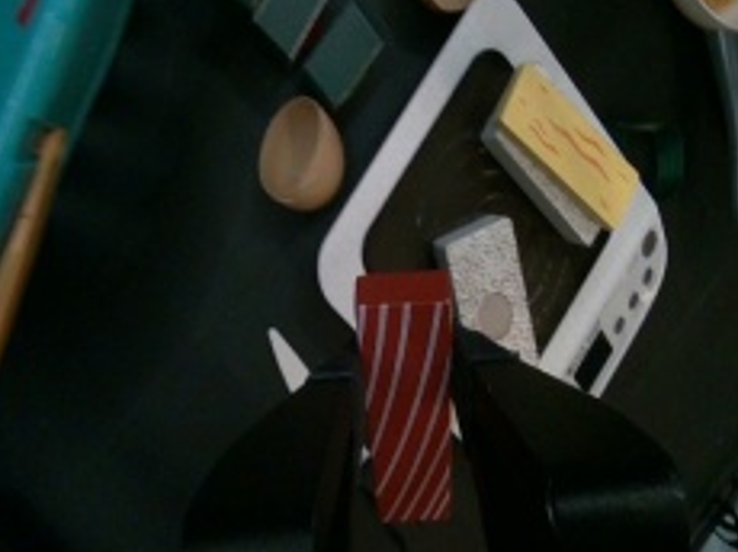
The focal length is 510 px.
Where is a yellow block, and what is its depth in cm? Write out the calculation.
Position in the image: (537, 113)
Edges: (511, 87), (627, 203)
Span in pixels = sqrt((627 - 511)^2 + (203 - 87)^2) = 164 px
True span: about 7.8 cm
Depth = focal length * true span / span in pixels = 510 * 7.8 / 164 = 24.3 cm
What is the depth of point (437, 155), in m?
0.262
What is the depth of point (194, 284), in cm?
26.6
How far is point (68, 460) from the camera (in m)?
0.263
